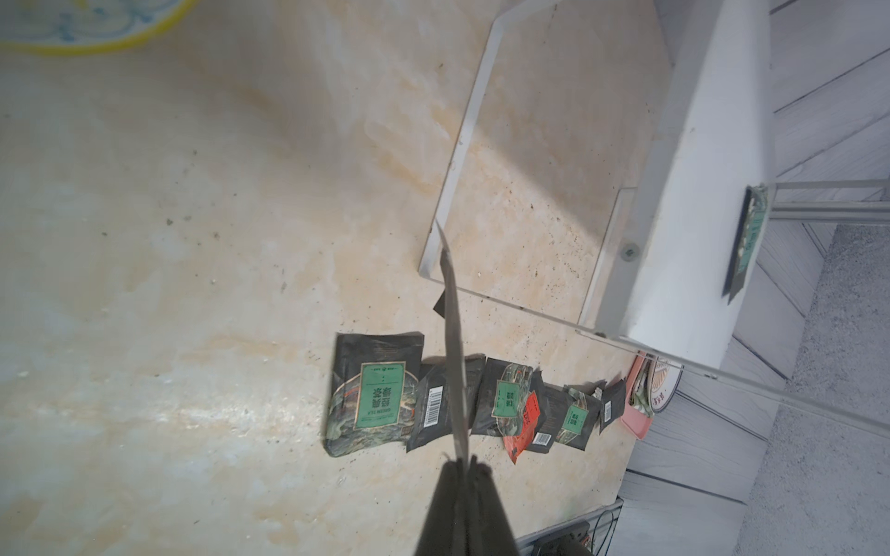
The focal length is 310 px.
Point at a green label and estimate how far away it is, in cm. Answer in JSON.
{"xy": [381, 375], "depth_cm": 24.8}
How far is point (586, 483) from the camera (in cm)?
58.5
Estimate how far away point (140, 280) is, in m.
0.153
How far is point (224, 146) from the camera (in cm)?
16.2
